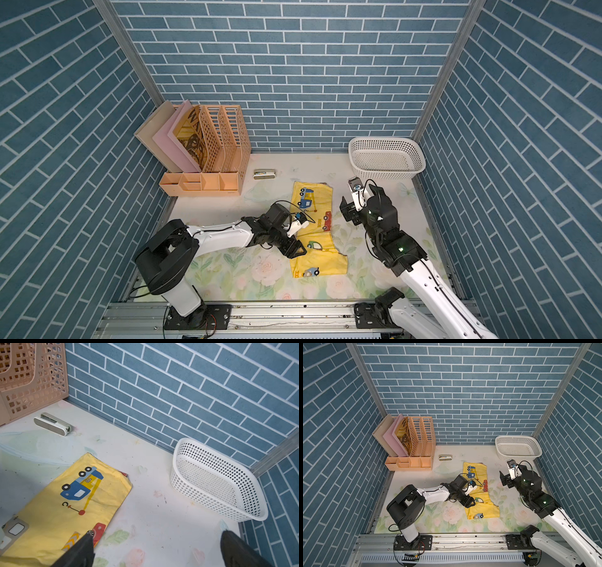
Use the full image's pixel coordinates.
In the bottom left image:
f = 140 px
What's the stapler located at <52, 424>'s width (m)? 0.049
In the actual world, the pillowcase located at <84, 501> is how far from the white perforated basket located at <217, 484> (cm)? 50.9
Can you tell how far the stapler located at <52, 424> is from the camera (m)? 0.463
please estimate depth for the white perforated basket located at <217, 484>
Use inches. 23.2
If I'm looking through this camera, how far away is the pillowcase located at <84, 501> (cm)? 36.2
